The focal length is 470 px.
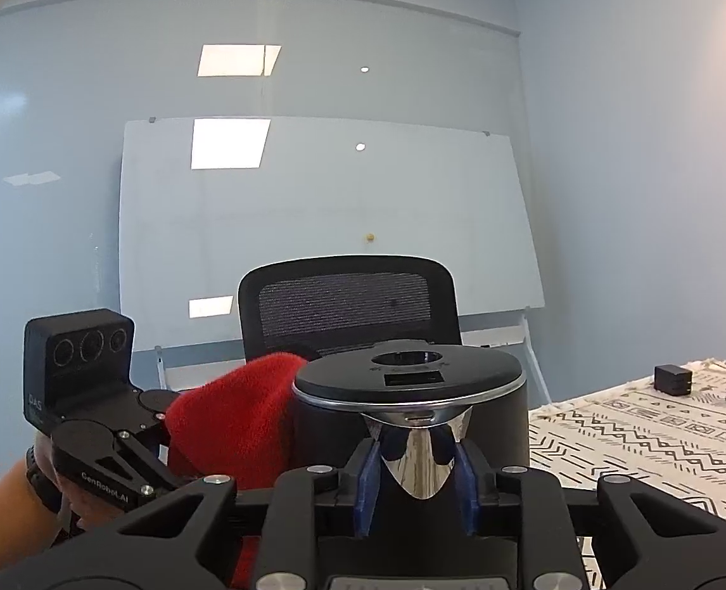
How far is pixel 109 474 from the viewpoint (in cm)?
16.6

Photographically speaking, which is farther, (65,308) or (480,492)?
(65,308)

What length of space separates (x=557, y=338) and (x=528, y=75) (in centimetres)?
141.4

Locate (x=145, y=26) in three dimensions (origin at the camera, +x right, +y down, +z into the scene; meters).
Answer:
(-0.973, -1.178, 1.615)

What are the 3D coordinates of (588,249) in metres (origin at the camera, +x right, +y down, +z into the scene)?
(0.984, -0.219, 1.869)

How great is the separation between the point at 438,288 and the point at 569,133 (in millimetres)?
1484

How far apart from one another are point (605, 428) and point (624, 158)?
1574mm

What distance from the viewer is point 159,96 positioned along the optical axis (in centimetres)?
162.5

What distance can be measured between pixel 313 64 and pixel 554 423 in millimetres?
1811

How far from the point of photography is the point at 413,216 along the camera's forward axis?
1.873 metres

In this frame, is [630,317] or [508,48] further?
[508,48]

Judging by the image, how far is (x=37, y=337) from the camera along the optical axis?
197 mm

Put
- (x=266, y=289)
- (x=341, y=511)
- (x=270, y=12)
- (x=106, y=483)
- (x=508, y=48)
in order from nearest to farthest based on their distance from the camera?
1. (x=341, y=511)
2. (x=106, y=483)
3. (x=266, y=289)
4. (x=270, y=12)
5. (x=508, y=48)

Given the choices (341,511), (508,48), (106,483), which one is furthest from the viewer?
(508,48)

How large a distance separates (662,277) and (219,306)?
1.631 m

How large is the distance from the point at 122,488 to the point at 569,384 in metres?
2.089

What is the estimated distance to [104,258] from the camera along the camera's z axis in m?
1.509

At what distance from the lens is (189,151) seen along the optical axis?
5.222ft

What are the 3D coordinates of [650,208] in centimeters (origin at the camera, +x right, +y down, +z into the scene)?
(112.1, -37.0, 156.1)

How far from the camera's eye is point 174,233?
1516 millimetres

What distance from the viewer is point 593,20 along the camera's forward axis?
5.723ft

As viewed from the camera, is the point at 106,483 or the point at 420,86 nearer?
the point at 106,483

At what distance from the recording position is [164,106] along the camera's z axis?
1.627m
